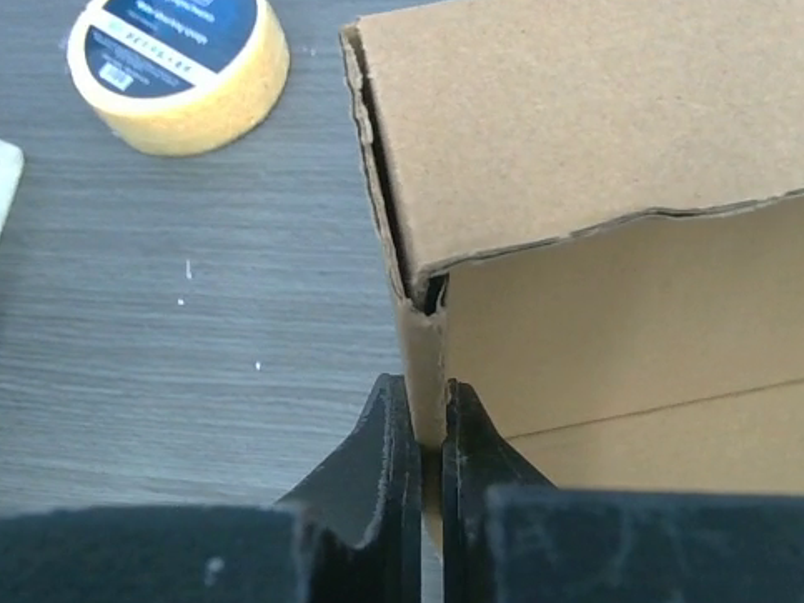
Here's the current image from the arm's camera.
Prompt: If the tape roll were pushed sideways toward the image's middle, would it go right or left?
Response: right

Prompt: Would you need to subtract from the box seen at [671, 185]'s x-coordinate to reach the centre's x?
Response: yes

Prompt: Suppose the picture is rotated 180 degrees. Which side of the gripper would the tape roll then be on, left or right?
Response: right

